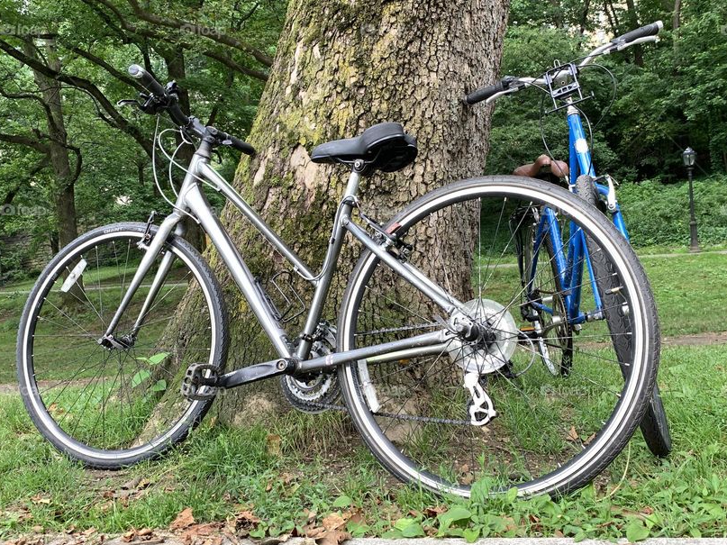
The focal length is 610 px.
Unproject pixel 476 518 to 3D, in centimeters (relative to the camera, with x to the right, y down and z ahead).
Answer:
(34, 74, 184)

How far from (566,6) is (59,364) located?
29078 millimetres

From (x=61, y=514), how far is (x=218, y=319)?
0.87 meters

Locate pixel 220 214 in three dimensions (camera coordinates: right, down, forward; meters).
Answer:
(-0.71, -0.29, 3.01)

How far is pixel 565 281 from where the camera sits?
2857 millimetres

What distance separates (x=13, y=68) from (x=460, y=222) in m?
18.6

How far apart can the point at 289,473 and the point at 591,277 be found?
1.39 m

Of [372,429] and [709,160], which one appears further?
[709,160]

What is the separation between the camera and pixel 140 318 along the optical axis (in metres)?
2.69

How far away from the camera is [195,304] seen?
2882 mm

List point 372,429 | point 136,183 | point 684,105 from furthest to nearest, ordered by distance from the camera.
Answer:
point 684,105 > point 136,183 > point 372,429

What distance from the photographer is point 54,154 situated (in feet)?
55.4

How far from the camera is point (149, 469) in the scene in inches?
94.9

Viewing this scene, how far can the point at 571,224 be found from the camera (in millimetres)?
2466

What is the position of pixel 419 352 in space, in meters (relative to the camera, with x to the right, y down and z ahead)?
(0.19, 0.28, 2.12)

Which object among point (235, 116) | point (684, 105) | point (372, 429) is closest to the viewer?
point (372, 429)

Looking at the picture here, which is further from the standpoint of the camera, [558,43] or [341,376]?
[558,43]

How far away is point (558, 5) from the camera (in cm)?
2704

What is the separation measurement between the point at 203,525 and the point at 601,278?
63.4 inches

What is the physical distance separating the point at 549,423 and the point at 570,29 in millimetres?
28240

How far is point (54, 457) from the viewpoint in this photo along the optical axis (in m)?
2.59

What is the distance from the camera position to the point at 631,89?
24.3 m

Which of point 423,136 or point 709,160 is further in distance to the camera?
point 709,160
